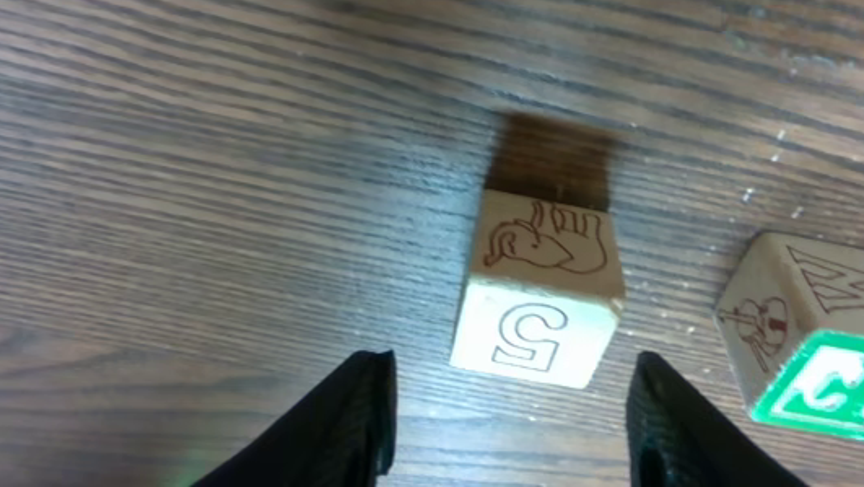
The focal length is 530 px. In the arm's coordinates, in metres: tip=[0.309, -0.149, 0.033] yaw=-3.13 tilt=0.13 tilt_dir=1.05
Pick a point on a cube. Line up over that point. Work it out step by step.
Cube: at (544, 293)
Where the gripper would land: (492, 334)
Offset right in the picture: about 0.009 m
Offset up in the picture: about 0.012 m
Picture right, in the arm's axes = (cos(yaw), sin(yaw)) = (cos(-3.13), sin(-3.13)) = (-1.000, -0.012)
Picture up, in the arm's axes = (-sin(yaw), cos(yaw)) = (0.012, -1.000)
Move = offset right * picture right + offset up * picture up = 0.009 * (-1.000, -0.012) + 0.012 * (0.012, -1.000) = (-0.009, -0.012) m
Target = tip + move = (0.309, -0.149) + (-0.009, -0.012) = (0.300, -0.161) m
Length of the move = sqrt((-0.009)^2 + (-0.012)^2) = 0.015 m
Lined up before moving (within 0.02 m)? 0.015 < 0.02, so yes
